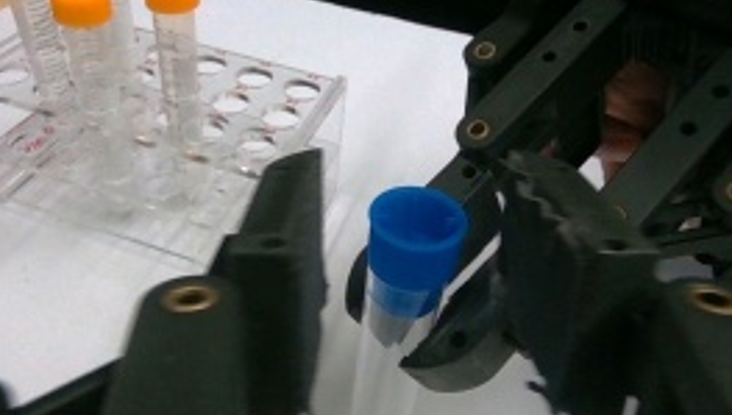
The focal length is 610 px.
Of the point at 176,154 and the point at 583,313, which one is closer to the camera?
the point at 583,313

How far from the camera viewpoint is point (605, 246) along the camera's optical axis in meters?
0.070

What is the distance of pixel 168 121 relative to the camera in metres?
0.253

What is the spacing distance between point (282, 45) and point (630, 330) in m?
0.402

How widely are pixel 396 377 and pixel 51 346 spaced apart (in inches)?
7.15

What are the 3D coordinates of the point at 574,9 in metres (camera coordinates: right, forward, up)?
(0.050, 0.145, 0.048)

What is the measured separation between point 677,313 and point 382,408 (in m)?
0.082

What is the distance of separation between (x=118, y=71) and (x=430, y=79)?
0.233m

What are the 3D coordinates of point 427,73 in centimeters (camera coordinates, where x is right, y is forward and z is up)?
(4.4, 43.4, 9.7)

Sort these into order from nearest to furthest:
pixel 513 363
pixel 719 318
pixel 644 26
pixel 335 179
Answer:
pixel 719 318, pixel 644 26, pixel 513 363, pixel 335 179

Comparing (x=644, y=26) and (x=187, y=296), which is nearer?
(x=187, y=296)

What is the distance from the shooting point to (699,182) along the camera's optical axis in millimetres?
115

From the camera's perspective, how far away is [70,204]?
0.994ft

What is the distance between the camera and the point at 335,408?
0.792ft

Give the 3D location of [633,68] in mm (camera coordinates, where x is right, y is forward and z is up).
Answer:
(73, 164, 38)

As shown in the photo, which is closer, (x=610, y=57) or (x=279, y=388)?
(x=279, y=388)

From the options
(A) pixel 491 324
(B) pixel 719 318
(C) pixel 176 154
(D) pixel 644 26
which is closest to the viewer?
(B) pixel 719 318

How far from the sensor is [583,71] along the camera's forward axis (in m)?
0.144

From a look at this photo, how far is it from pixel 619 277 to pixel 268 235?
1.69 inches

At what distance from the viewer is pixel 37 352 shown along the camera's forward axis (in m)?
0.244

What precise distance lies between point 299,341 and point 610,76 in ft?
0.373

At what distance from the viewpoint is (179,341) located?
0.212 feet

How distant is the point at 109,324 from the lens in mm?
257
